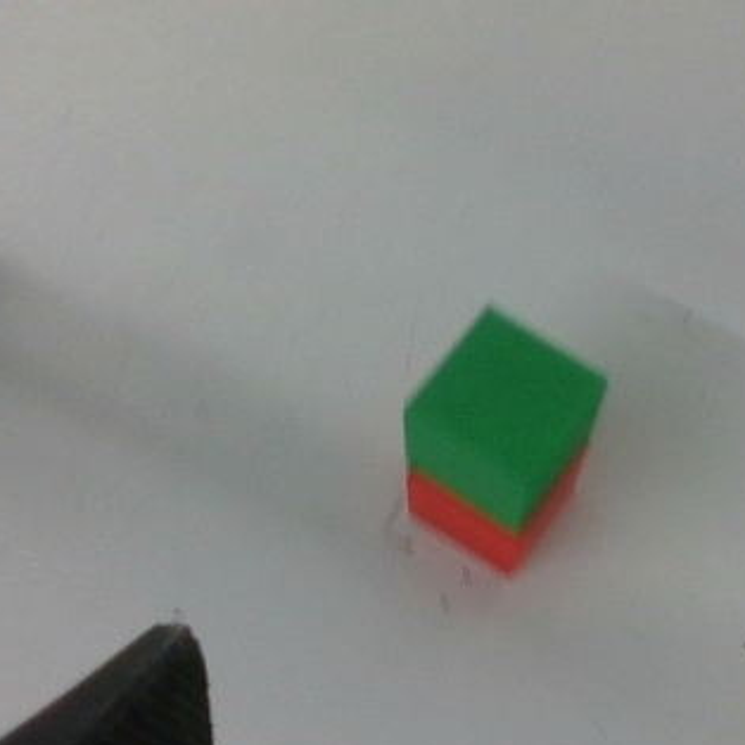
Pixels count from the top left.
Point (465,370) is 10.6 cm above the table.
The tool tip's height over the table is 29.6 cm.
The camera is 41.6 cm above the table.
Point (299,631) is 0.0 cm above the table.
